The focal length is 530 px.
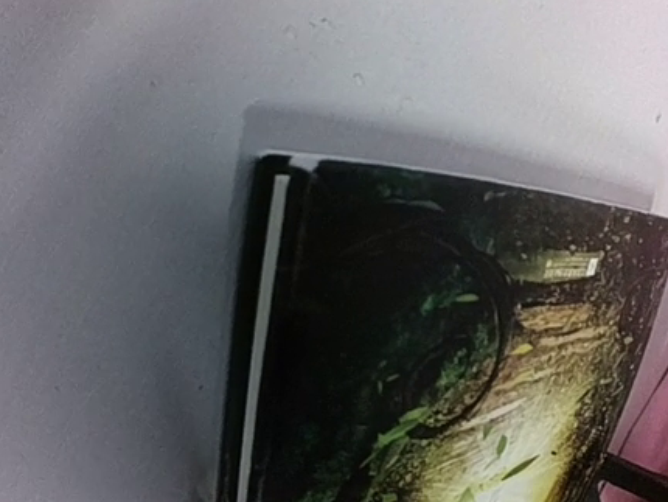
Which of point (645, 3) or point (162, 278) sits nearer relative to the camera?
point (162, 278)

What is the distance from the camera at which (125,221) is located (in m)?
0.065

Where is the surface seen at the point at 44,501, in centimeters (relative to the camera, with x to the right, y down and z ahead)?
(-4.5, 3.8, 6.6)

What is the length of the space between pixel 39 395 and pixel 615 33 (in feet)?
0.494

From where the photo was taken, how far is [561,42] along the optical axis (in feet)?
0.351

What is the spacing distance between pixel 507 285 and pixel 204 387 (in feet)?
0.192

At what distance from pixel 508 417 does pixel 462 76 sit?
7.5cm

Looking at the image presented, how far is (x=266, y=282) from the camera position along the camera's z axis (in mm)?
71

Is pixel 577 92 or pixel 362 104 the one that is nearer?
pixel 362 104

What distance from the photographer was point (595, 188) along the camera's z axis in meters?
0.131

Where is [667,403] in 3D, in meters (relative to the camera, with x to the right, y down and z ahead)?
(0.169, 0.074, 0.224)

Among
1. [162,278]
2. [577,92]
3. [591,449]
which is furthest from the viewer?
[591,449]

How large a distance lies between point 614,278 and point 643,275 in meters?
0.025

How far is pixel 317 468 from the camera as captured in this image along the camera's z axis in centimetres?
8.1

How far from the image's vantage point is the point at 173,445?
0.077 m

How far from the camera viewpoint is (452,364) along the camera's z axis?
0.309 feet

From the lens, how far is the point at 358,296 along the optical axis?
0.077 meters

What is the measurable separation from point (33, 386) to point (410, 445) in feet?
0.217

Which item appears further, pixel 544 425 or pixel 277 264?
pixel 544 425

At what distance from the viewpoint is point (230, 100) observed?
0.069 m

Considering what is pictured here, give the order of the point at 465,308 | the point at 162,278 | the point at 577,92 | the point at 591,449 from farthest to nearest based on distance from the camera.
the point at 591,449
the point at 577,92
the point at 465,308
the point at 162,278

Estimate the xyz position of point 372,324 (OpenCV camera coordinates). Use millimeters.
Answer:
(6, 11, 79)

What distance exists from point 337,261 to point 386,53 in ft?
0.115
